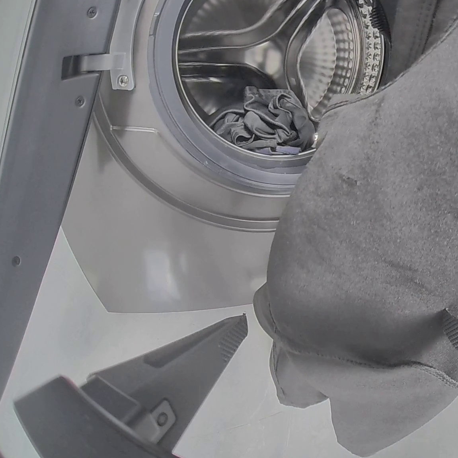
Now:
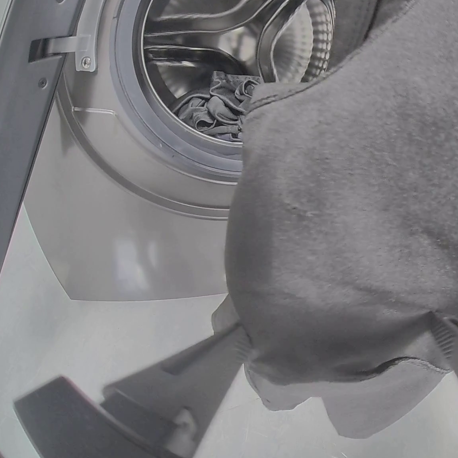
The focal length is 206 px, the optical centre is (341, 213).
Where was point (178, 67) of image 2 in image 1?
[206, 83]
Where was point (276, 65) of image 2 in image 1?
[302, 77]
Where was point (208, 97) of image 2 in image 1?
[243, 112]
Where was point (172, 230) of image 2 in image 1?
[211, 242]
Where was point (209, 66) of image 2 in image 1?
[237, 81]
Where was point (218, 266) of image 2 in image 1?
[254, 276]
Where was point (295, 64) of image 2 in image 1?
[318, 74]
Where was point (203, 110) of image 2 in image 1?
[239, 125]
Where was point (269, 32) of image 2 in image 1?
[294, 45]
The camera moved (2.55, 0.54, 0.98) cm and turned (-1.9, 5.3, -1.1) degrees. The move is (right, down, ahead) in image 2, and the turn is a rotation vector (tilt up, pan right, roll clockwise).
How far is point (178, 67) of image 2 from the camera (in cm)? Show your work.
Match in image 1: (206, 83)
Lens distortion: too large to triangulate
Estimated depth ≈ 30.8 cm
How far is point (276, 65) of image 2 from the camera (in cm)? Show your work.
Match in image 1: (302, 77)
Lens distortion: too large to triangulate
Estimated depth ≈ 41.5 cm
